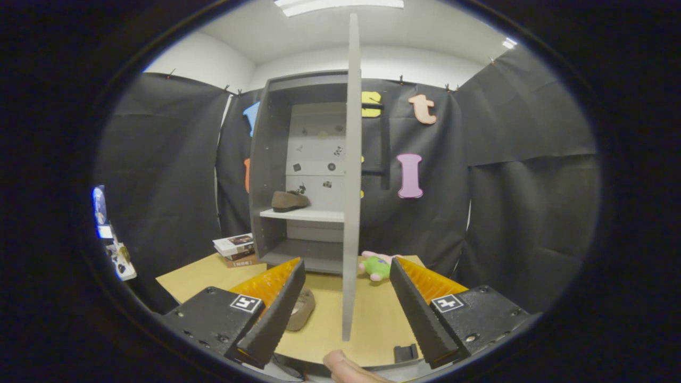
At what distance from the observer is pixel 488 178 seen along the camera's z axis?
80.1 centimetres

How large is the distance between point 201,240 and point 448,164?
183.8 cm

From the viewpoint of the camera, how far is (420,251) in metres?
1.081

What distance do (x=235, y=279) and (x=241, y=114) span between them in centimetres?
132.6

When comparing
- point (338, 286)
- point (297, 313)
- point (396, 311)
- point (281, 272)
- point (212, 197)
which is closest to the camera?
point (281, 272)

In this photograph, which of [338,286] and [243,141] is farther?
[243,141]

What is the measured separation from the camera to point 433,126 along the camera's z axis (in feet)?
3.258

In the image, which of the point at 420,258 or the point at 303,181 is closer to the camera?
the point at 303,181

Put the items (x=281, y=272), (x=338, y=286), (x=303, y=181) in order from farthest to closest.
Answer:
(x=303, y=181)
(x=338, y=286)
(x=281, y=272)

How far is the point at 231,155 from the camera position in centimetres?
103.9

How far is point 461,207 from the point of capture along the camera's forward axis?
1.012m

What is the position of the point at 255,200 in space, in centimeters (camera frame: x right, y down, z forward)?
(-33.6, 0.8, 58.5)

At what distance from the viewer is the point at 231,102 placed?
40.61 inches

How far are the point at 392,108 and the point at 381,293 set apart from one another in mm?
1220

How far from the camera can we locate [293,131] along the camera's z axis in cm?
82.2

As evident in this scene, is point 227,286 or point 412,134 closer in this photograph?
point 227,286

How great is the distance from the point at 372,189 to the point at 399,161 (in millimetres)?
264

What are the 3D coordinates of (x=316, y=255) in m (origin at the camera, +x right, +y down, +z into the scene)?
(-0.123, 0.267, 0.675)

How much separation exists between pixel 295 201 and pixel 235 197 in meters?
0.672

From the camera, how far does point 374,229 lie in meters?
1.077

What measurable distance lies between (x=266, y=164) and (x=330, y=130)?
14.74 inches

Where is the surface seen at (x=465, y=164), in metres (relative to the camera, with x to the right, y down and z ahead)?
(0.830, -0.271, 0.992)

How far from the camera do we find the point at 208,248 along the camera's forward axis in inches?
36.59
